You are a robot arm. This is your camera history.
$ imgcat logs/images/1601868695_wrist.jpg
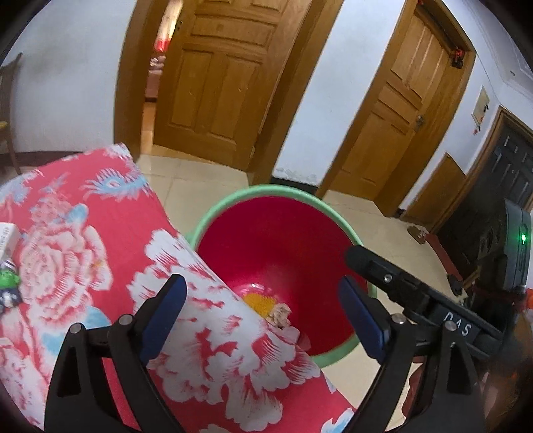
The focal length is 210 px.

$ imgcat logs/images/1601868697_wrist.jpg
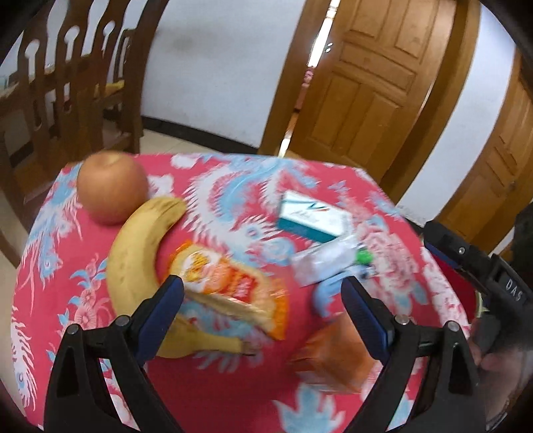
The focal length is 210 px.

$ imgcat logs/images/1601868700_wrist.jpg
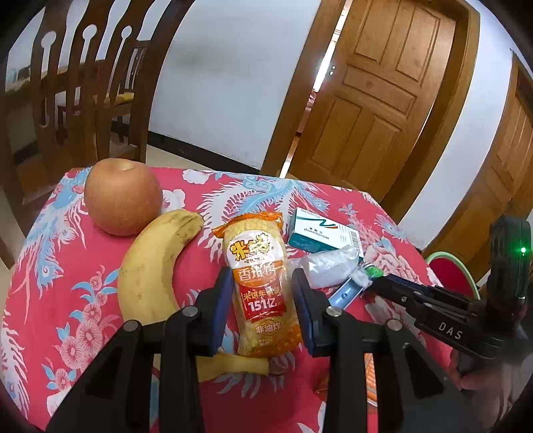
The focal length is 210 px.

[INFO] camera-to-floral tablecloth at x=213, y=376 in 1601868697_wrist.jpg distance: 10.7 cm.
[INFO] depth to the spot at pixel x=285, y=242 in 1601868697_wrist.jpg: 21.0 cm.
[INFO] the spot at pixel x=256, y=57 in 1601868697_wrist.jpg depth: 88.6 cm.
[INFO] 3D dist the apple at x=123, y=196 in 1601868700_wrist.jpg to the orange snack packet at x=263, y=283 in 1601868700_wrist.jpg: 12.2 cm.
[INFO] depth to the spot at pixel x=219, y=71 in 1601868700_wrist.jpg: 101.0 cm.
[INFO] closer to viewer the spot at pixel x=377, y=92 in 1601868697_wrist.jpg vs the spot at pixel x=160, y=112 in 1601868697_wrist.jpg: The spot at pixel x=377, y=92 in 1601868697_wrist.jpg.
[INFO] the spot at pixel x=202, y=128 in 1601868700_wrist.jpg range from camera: 126.8 cm.
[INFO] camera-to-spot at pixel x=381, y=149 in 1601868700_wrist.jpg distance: 120.9 cm.
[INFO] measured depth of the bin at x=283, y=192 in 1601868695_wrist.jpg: 30.7 cm.
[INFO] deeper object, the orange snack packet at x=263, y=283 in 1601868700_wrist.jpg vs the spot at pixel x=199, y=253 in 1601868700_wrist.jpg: The spot at pixel x=199, y=253 in 1601868700_wrist.jpg.
